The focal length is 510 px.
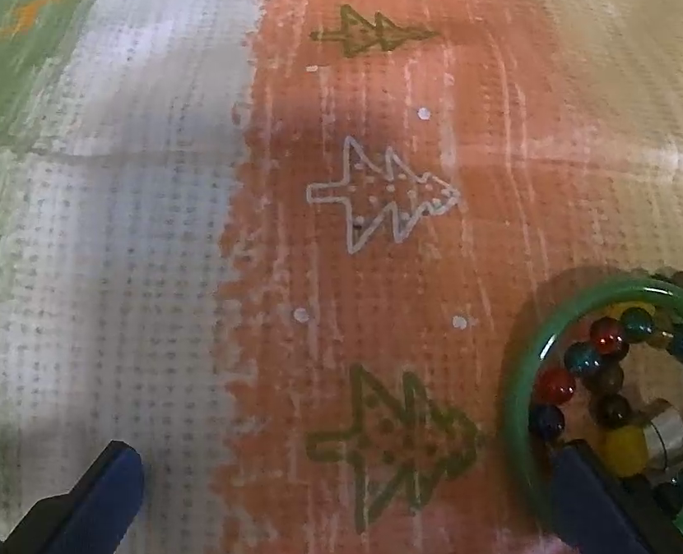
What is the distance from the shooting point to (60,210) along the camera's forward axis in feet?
0.404

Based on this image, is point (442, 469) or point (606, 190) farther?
point (606, 190)

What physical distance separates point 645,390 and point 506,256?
5.5cm

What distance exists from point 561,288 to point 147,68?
142mm

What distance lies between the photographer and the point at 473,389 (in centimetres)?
11.7

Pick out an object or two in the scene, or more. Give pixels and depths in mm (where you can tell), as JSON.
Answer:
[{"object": "green bangle", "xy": [515, 399]}, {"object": "multicoloured bead bracelet", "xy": [634, 325]}, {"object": "striped cloth", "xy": [172, 225], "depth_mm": 126}]

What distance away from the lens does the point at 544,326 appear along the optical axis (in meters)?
0.118

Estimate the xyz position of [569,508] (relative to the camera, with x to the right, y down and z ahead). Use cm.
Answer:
(4.9, 4.9, 9.2)

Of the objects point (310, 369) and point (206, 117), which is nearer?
point (310, 369)

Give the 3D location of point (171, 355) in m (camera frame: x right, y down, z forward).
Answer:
(-0.040, 0.018, 0.113)

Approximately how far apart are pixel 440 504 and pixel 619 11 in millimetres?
208

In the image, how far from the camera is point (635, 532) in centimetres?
6.7

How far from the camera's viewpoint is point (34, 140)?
13.1cm

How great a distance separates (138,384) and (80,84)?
101 mm

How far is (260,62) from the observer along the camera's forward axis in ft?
0.489

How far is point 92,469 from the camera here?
8.6 centimetres

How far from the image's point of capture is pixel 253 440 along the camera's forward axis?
0.107m

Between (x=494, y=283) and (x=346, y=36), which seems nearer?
(x=494, y=283)
